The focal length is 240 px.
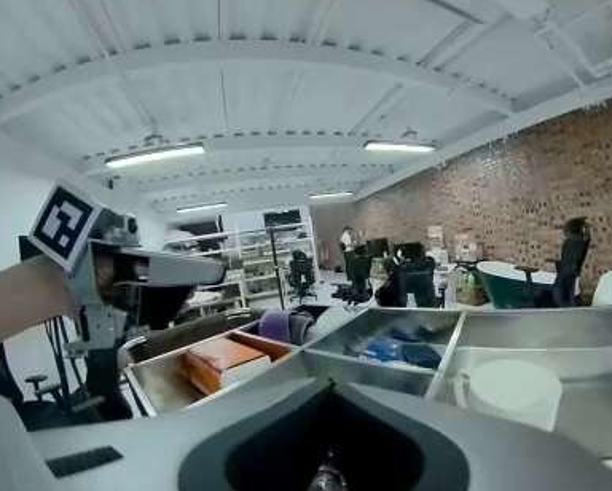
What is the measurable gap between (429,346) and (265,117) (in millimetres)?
3088

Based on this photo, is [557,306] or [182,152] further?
[182,152]

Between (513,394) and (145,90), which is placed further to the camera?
(145,90)

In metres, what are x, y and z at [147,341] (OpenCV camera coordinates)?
(-0.462, 0.265, 0.611)

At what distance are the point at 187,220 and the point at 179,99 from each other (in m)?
2.943

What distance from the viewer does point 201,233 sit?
15.734 ft

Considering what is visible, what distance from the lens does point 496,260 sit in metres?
2.808

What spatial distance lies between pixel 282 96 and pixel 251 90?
0.351 m

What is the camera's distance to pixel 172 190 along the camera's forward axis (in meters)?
4.239

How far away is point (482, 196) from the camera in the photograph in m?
2.935

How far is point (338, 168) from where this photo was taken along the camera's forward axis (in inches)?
174.00

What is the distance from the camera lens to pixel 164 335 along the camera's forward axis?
656 millimetres

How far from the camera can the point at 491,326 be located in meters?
0.333

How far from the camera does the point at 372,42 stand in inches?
64.94

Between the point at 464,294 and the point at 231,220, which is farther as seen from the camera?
the point at 231,220

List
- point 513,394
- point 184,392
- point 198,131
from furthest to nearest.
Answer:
point 198,131 > point 184,392 > point 513,394

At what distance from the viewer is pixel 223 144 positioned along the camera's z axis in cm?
315.7

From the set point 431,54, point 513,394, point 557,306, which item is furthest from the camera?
point 431,54

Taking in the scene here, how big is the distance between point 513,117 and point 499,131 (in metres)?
0.273

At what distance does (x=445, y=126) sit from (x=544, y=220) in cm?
197.3

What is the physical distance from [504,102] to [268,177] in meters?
3.805

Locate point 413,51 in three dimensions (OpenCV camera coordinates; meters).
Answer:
(0.893, -1.769, 1.720)

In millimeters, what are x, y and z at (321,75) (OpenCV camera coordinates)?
(103, -1655, 2107)
